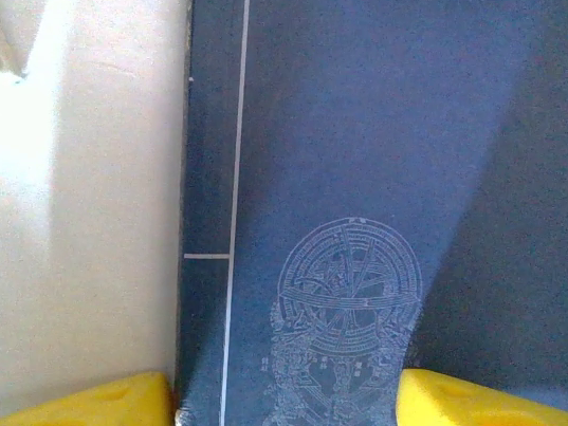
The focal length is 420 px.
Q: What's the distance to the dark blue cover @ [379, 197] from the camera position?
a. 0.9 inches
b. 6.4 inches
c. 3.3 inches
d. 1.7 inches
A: c.
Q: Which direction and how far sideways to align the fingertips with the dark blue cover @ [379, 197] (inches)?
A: Right: 0.8 inches
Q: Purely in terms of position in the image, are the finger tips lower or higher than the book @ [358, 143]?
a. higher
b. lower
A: b.
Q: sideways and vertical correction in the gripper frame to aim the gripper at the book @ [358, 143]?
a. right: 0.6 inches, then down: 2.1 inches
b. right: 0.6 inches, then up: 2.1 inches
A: b.
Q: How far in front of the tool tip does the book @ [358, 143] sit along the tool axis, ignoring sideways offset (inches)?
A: 0.5 inches
